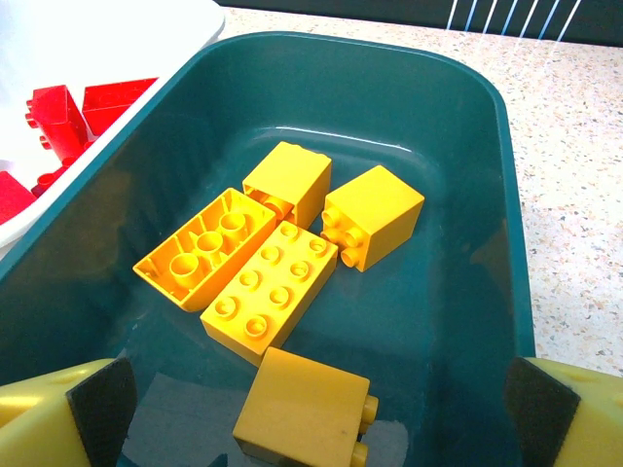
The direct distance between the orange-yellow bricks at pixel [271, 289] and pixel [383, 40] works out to 30.6 centimetres.
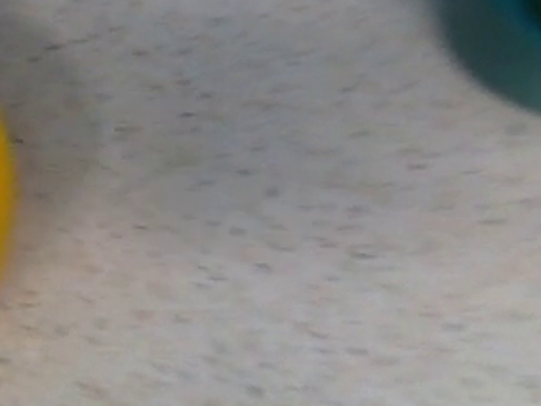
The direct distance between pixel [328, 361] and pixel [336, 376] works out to 0.5 centimetres.
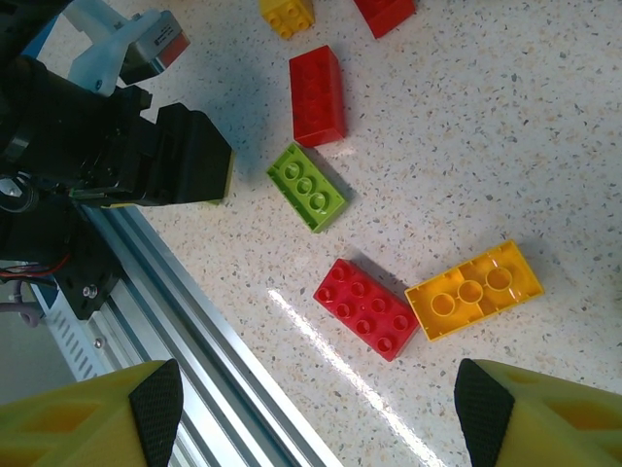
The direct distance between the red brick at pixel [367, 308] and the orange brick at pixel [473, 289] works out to 6.1 centimetres.
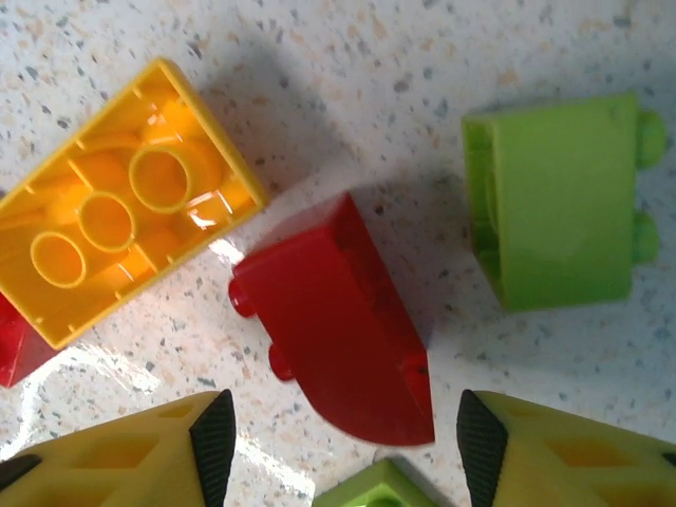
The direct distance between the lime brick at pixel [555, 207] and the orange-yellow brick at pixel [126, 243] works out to 7.9 centimetres.
